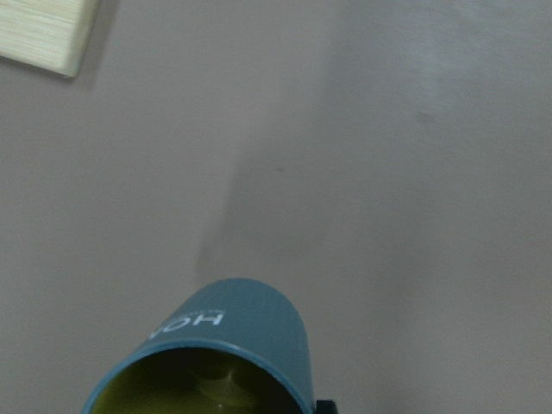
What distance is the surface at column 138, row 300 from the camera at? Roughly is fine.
331 mm
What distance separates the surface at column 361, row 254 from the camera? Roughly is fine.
296 mm
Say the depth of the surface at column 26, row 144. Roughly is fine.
359 mm
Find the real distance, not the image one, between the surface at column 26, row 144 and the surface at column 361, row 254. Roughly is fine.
310 mm
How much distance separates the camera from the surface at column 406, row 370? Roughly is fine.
286 mm
